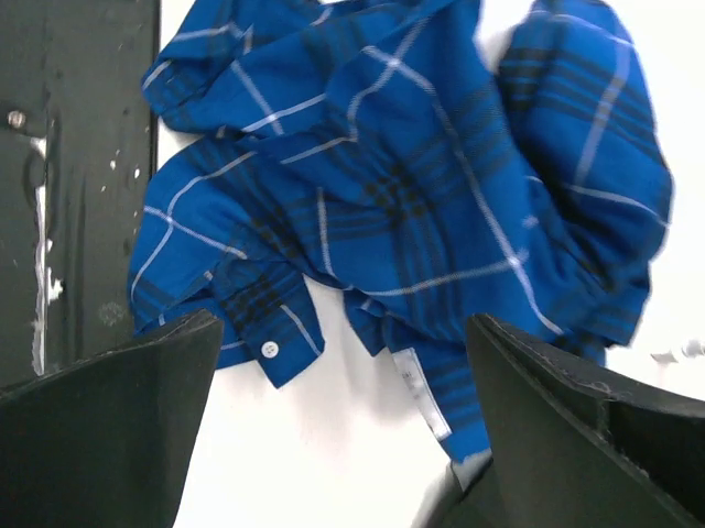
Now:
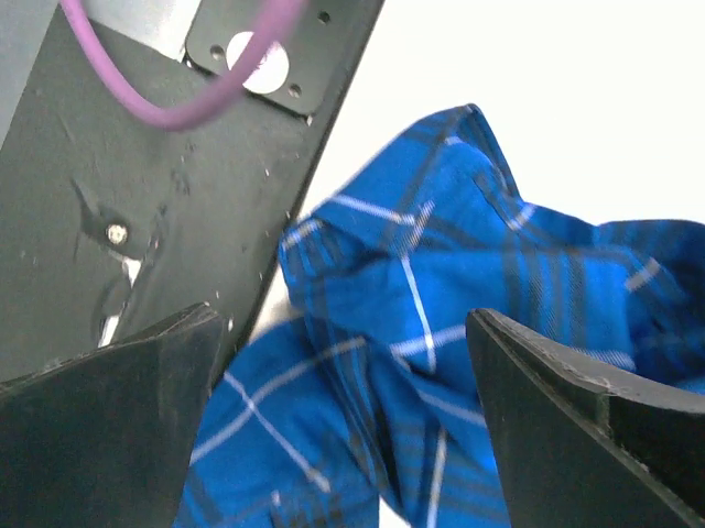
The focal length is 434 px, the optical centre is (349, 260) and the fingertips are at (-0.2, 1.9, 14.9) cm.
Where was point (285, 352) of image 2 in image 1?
[182, 174]
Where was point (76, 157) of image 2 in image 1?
out of view
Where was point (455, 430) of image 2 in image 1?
[327, 184]
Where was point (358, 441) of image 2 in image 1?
[259, 223]
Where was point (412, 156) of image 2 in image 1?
out of view
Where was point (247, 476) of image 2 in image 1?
[182, 267]
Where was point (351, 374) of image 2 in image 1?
[241, 178]
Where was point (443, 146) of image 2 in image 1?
out of view
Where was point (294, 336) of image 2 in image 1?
[185, 161]
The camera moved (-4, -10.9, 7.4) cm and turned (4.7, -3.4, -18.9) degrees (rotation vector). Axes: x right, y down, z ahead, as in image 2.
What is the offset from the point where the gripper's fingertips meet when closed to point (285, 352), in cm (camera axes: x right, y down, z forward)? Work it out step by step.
Match in image 1: (182, 174)
Lens distortion: small
Without the rotation = (182, 174) rotated by (-4.7, 3.4, 18.9) degrees = (243, 168)
Parallax in y = 168 - 352 = -184 px
Pixels from centre = 168 - 260 = -92 px
Depth = (focal length * move down - pixels from centre * move ahead) / parallax = (434 * (-10.9) - (-92) * 7.4) / (-184) = (-4730.6 - (-680.8)) / (-184) = -4049.8 / (-184) = 22.0 cm
Right of the camera = (x - centre x) * depth / focal length = (285 - 349) * 22.0 / 434 = -3.2 cm
Down from the camera = (y - centre y) * depth / focal length = (352 - 260) * 22.0 / 434 = 4.7 cm
Offset = (right, down, depth) - fingertips = (-3.2, 4.7, 22.0) - (-0.2, 1.9, 14.9) = (-3.0, 2.8, 7.1) cm
Between the fingers? no
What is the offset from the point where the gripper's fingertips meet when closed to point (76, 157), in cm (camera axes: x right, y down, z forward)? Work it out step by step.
Match in image 1: out of view, so can't triangulate
Estimated depth ~ 19.9 cm
Right of the camera ~ -12.7 cm
Down from the camera ~ -4.8 cm
Offset = (right, down, depth) - fingertips = (-12.7, -4.8, 19.9) - (-0.2, 1.9, 14.9) = (-12.5, -6.7, 5.0) cm
Between the fingers? no
